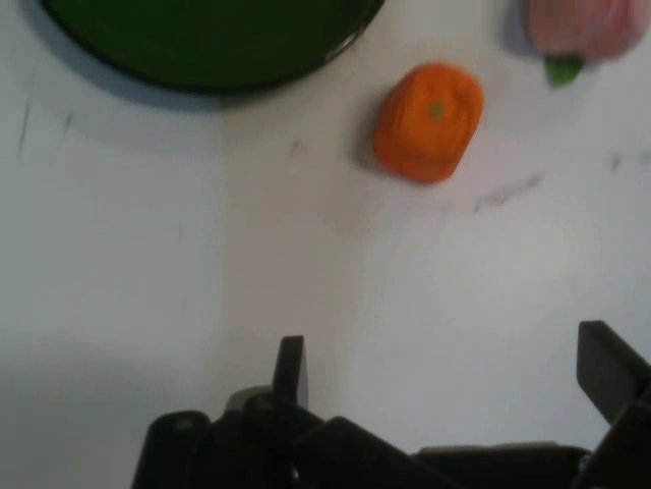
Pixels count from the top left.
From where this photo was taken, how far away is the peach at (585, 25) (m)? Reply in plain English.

The peach at (585, 25) has a depth from the camera of 0.353 m.

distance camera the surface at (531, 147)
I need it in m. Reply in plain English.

The distance between the camera and the surface at (531, 147) comes out to 0.386 m.

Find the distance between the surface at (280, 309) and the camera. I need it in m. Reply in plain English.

From where the picture was taken, the surface at (280, 309) is about 0.359 m away.

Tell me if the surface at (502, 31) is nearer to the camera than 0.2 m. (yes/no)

no

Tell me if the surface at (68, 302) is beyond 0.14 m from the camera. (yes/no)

yes

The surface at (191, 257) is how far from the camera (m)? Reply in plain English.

The camera is separated from the surface at (191, 257) by 0.356 m.

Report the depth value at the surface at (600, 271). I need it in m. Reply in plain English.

The surface at (600, 271) appears at a camera distance of 0.382 m.

